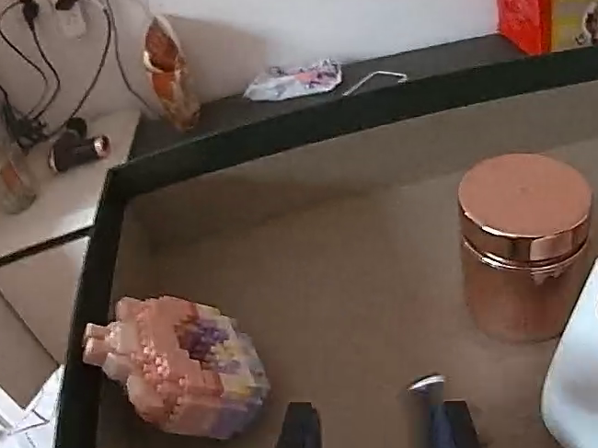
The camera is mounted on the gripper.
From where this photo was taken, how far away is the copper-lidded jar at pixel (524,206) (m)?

Estimated at 0.172 meters.

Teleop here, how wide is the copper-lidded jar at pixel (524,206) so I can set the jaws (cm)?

4.1 centimeters or so.

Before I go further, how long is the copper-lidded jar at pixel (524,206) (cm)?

Somewhere around 6.5 centimeters.

